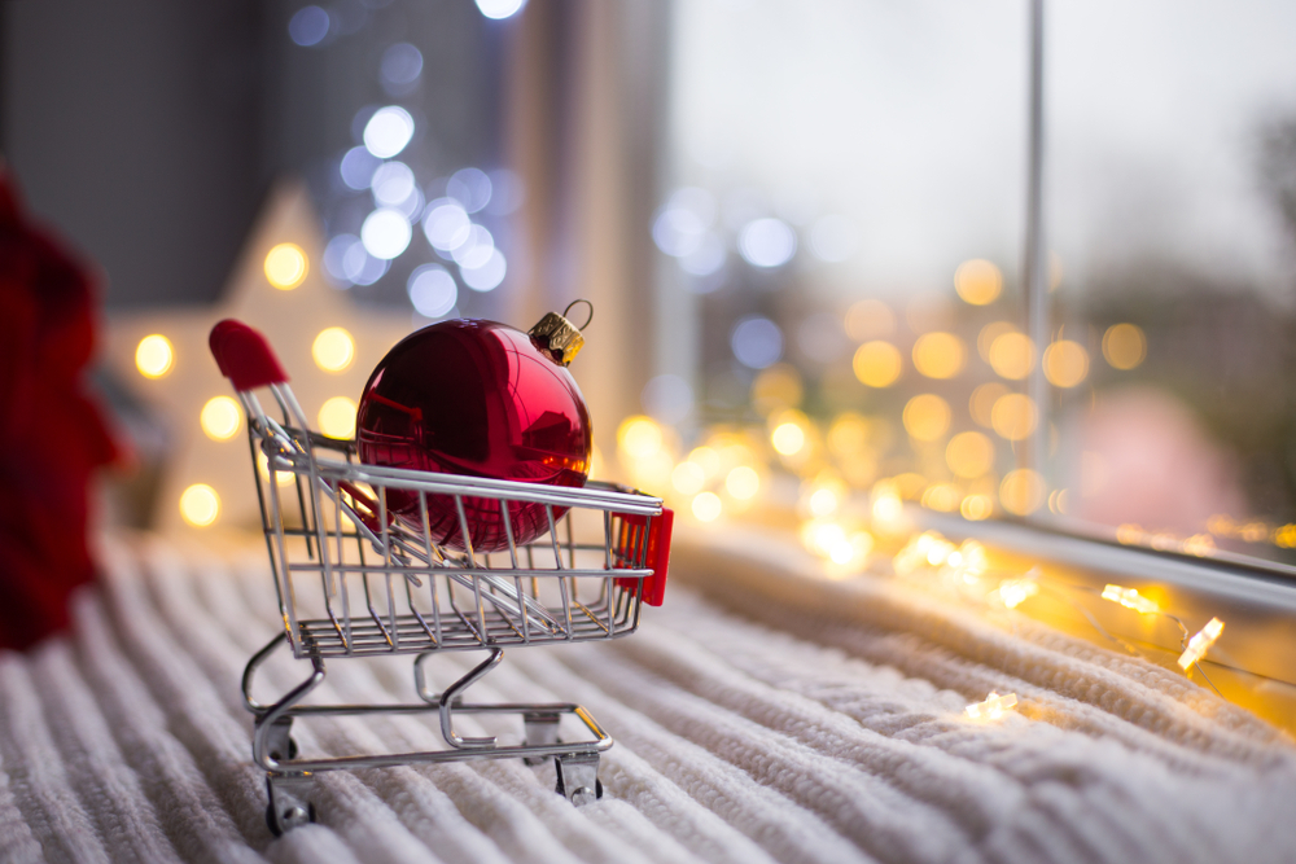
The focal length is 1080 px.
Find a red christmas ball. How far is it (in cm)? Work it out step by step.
Location: (476, 425)
Endpoints: (375, 368), (582, 485)
Size in the image = sqrt((582 - 375)**2 + (485 - 368)**2) = 238 px
Physical size ~ 5.8 cm
Depth = focal length * physical size / size in the image = 1080 * 5.8 / 238 = 26.3 cm
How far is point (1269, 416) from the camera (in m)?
0.362
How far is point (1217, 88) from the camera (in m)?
0.374
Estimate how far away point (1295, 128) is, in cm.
34.6
